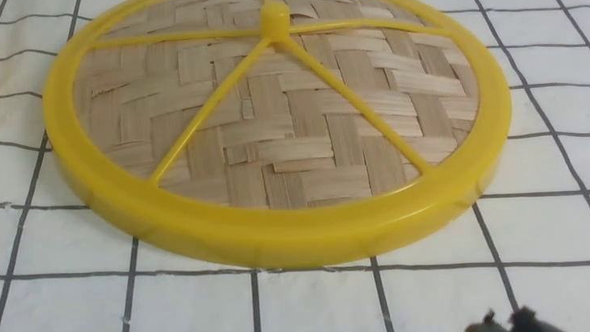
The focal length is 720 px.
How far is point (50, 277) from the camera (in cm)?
28.6
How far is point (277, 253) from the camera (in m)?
0.278
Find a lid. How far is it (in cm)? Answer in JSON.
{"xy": [279, 110], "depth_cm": 31.1}
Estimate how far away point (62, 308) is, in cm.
27.5
